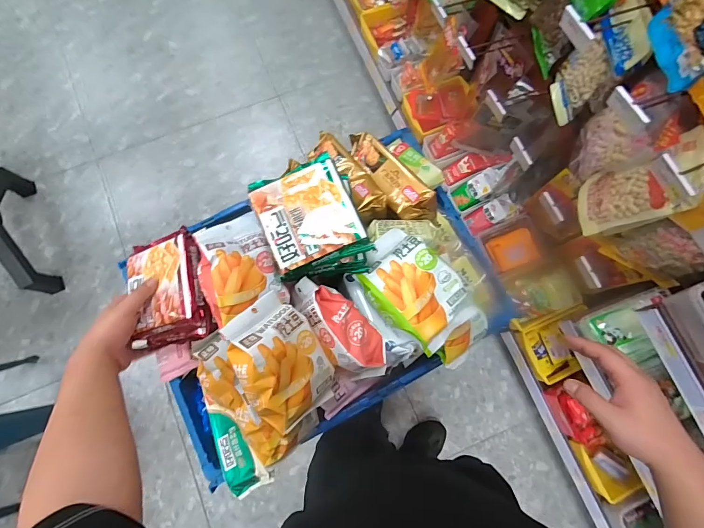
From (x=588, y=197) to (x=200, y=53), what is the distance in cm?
166.7

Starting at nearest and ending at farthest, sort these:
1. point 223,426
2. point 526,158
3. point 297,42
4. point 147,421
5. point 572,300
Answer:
1. point 223,426
2. point 526,158
3. point 572,300
4. point 147,421
5. point 297,42

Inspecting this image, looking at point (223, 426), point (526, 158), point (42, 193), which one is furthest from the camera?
point (42, 193)

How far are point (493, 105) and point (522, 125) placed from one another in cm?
14.0

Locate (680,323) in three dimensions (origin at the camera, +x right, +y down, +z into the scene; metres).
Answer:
(0.624, 0.112, 0.678)

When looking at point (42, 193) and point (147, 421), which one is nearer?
point (147, 421)

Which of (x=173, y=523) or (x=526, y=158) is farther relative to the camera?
(x=173, y=523)

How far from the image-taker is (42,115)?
156.2 cm

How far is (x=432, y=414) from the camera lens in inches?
50.65

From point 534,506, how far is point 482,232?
3.138 ft

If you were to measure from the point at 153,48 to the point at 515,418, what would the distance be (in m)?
2.179

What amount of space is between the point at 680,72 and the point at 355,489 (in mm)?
828

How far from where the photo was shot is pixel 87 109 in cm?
154.4

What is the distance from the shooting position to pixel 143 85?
156.8 centimetres

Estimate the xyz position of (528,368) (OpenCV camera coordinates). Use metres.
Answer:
(0.574, 0.340, 1.165)

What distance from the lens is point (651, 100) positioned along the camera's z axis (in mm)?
689

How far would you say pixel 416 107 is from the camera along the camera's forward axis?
1271 millimetres

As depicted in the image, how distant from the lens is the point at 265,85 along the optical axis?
1.586 metres

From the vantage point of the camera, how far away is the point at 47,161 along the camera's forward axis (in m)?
1.481

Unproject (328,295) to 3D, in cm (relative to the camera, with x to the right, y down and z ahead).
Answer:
(-3.1, 4.3, 48.3)

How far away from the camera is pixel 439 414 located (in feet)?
4.211

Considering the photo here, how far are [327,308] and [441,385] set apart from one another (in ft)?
3.236

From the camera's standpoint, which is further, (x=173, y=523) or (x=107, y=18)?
(x=107, y=18)
